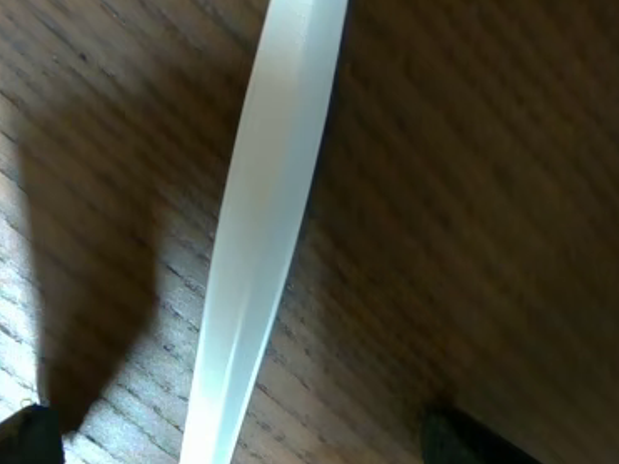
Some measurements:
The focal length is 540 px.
**Could you tell me how far apart the spot at pixel (x=563, y=441) and the white spoon handle seen at (x=266, y=227) really are, in inches? Roughly is fine.**
3

**What's the range from the camera to the white spoon handle seen at (x=266, y=227), in inches? Roughly is fine.**
3

**Can you tell how far the spot at pixel (x=436, y=14) is from the camera, in inches? Roughly is fine.**
3

**Depth reading at the spot at pixel (x=394, y=361), in inches? Roughly is fine.**
4

**Please compute the straight-line distance between the spot at pixel (x=79, y=291) and the spot at pixel (x=362, y=383). In inches, please. Roughly is fine.**
2

**I need to know if the spot at pixel (x=563, y=441) is closer than 8.8 inches to the camera. Answer yes or no.**
Yes.

**Which is the more distant of the spot at pixel (x=221, y=60) and the spot at pixel (x=362, y=383)?**
spot at pixel (x=362, y=383)

